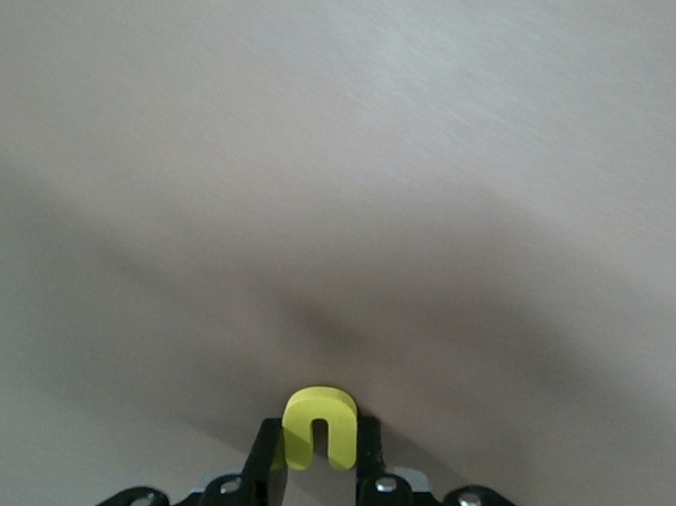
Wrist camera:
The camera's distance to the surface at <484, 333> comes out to 6 in.
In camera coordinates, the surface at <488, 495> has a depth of 4 in.
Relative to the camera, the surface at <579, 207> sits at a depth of 5 in.
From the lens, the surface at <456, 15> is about 5 in away.
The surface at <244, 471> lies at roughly 5 in from the camera.
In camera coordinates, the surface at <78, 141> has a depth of 6 in.
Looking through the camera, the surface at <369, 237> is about 6 in away.
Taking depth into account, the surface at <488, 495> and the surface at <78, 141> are 6 in apart.
